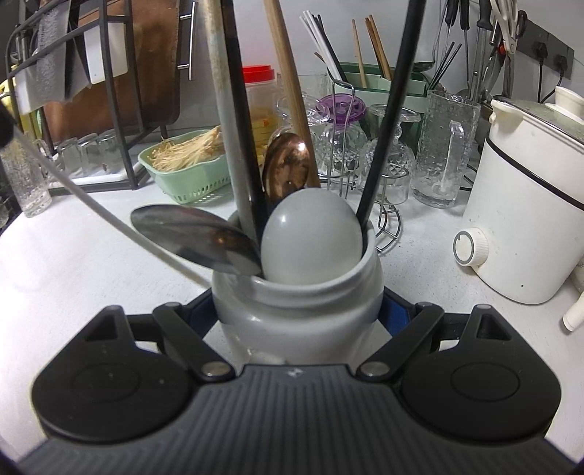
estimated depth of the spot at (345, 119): 0.26 meters
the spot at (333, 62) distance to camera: 0.31 meters
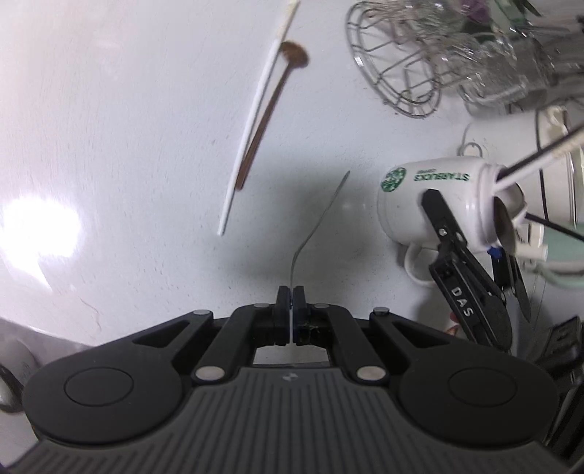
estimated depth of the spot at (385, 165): 0.26 meters
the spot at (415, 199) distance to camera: 0.21 meters
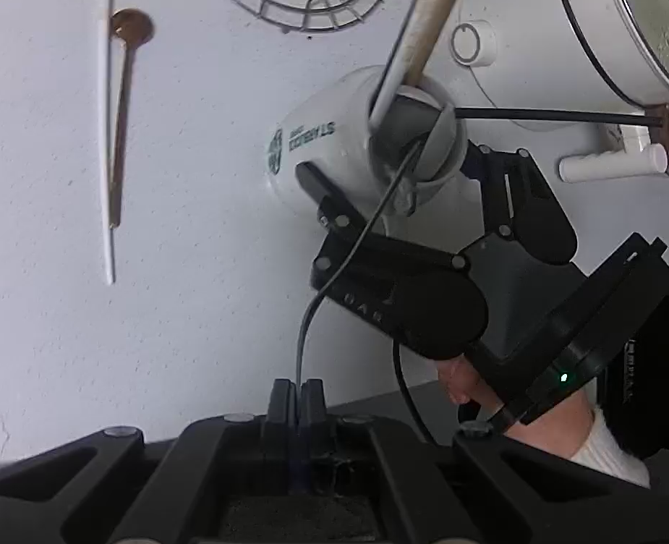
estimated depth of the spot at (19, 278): 0.30 meters
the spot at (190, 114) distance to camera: 0.35 meters
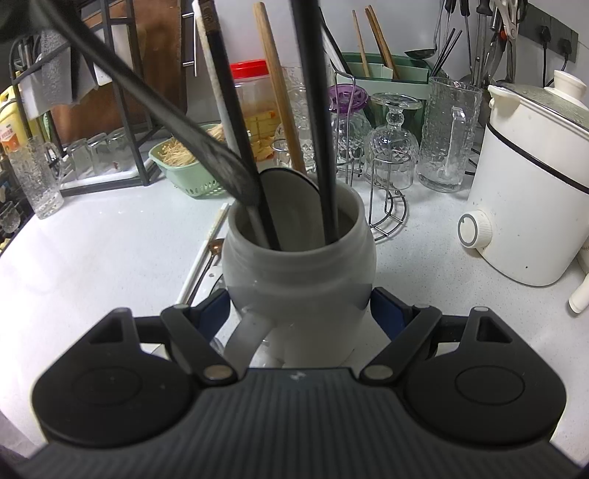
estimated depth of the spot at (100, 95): 0.33 meters
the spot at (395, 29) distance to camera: 0.33 meters
